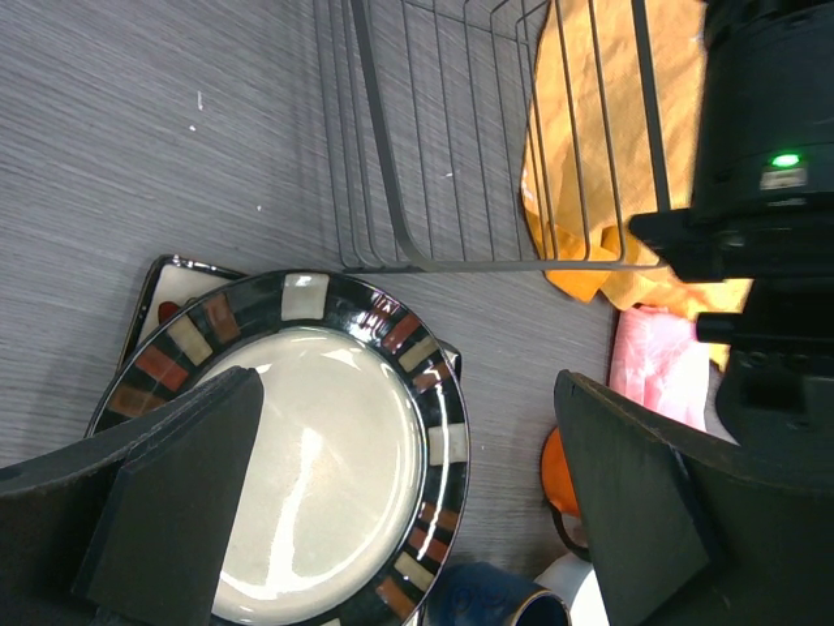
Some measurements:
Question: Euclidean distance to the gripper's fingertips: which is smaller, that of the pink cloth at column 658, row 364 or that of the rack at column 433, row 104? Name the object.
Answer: the rack

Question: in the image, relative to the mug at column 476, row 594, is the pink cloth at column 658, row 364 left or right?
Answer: right

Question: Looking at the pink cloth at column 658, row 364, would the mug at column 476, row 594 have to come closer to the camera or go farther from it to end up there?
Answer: farther

